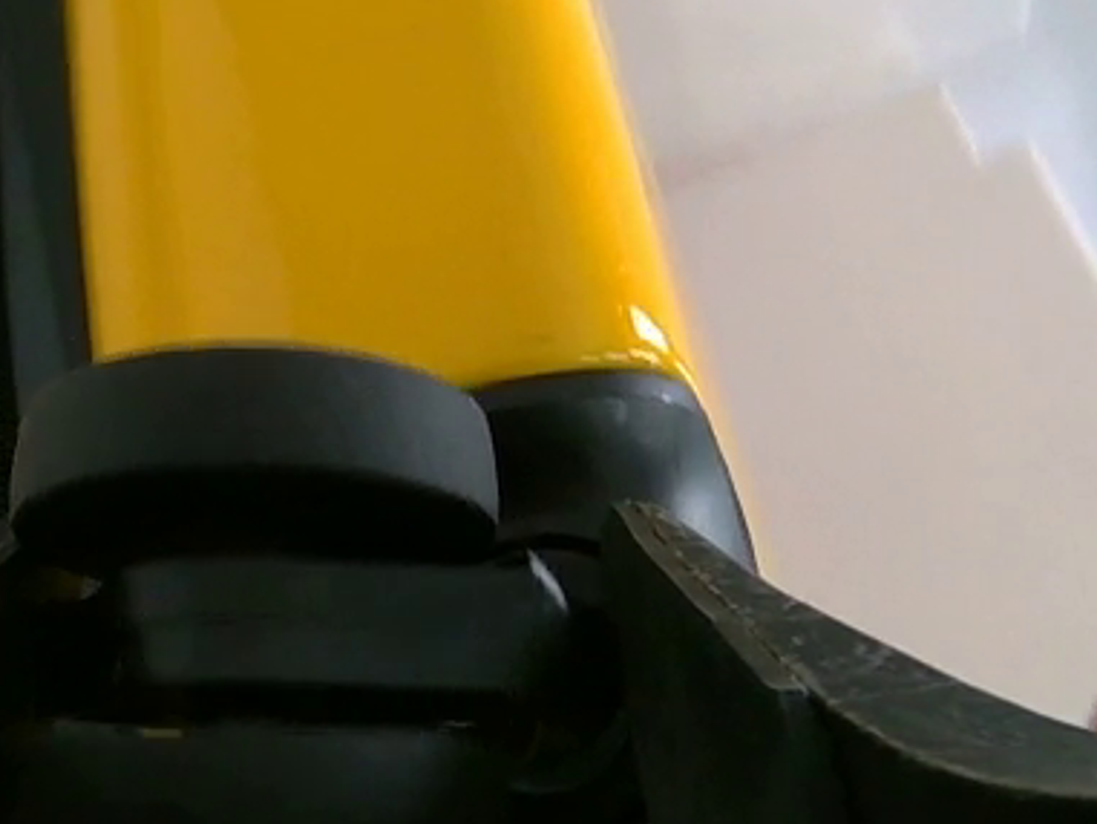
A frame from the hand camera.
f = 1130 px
Suppose a depth sensor read the black corner wheel located at (254, 450) as exactly as far away as the yellow shell located at (292, 73), and the reading for the yellow shell located at (292, 73) was accurate. Was the reading for the black corner wheel located at (254, 450) too high or too low?

Too high.

If the image were cropped to keep only x < width / 2, would the black corner wheel located at (254, 450) be cut out?

No.

If depth is the z coordinate along the optical axis, pointing away from the lens, is the depth of the yellow shell located at (292, 73) lower than that of the black corner wheel located at (254, 450)?

No.

